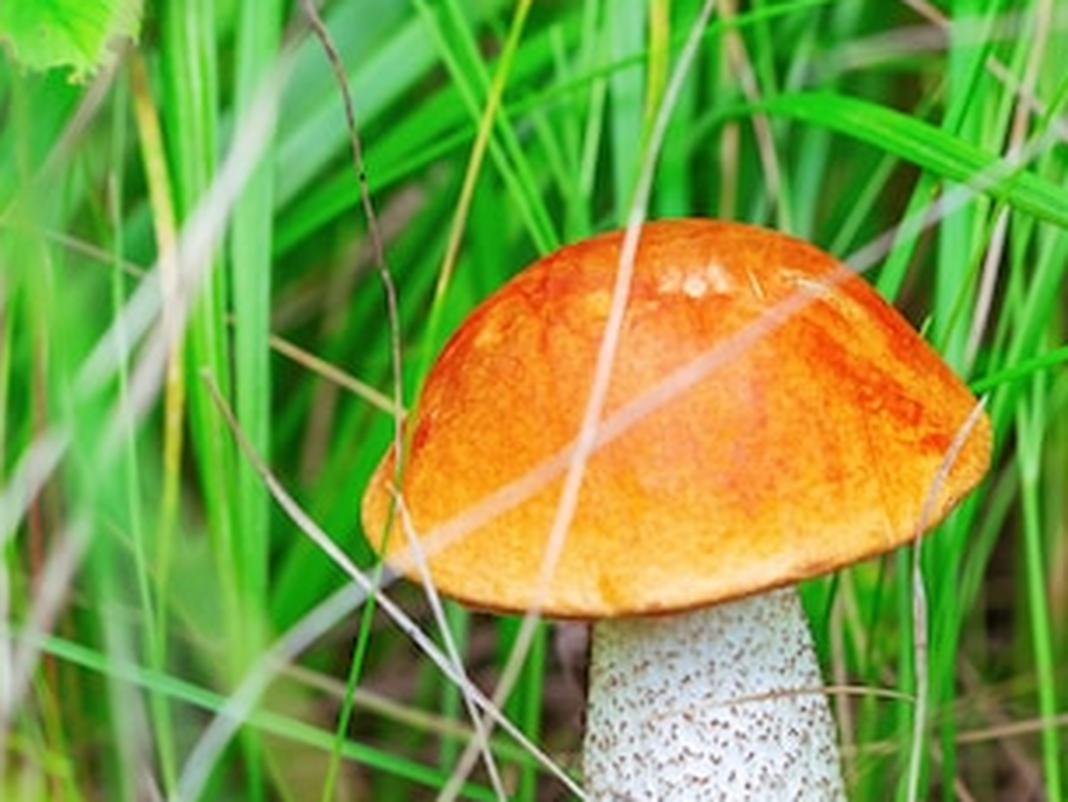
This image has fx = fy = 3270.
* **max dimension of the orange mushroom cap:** 0.074 meters
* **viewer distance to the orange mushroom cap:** 0.398 meters
